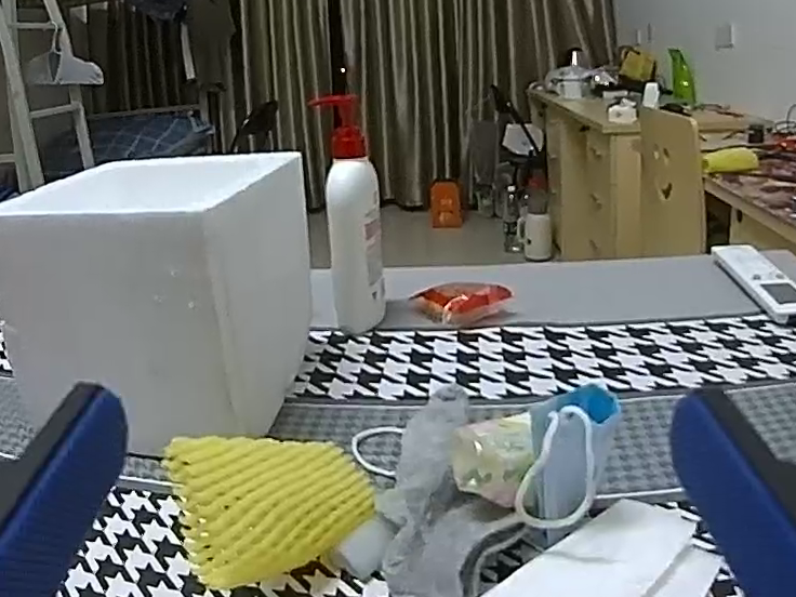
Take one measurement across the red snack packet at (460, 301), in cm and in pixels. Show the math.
Physical size ~ 8.4 cm
Edge pixels: (417, 307), (511, 296)
Apparent size = sqrt((511 - 417)**2 + (307 - 296)**2) = 95 px
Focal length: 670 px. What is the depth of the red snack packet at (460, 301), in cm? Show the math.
Depth = focal length * physical size / apparent size = 670 * 8.4 / 95 = 59.2 cm
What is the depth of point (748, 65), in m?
2.007
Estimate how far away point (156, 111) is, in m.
3.899
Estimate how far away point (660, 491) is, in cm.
31.7
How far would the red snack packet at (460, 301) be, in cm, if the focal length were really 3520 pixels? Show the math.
Depth = focal length * physical size / apparent size = 3520 * 8.4 / 95 = 311.2 cm
